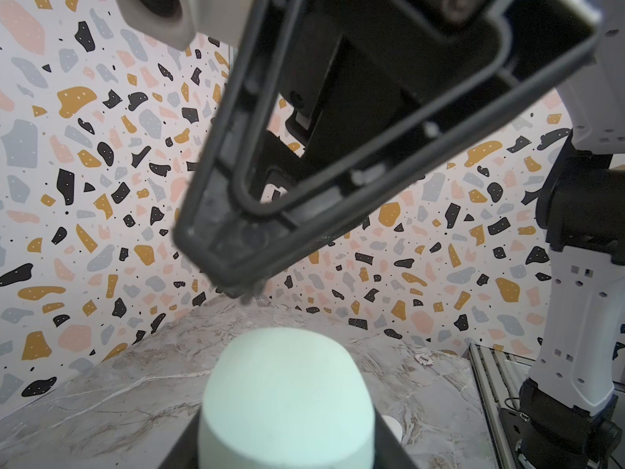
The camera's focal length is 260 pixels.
The distance from the camera to the surface at 463,240 is 0.70m.
The photo places the surface at 573,52 at a depth of 0.05m.
The additional distance from the camera to the surface at 58,125, beyond the surface at 371,435, is 0.35m.
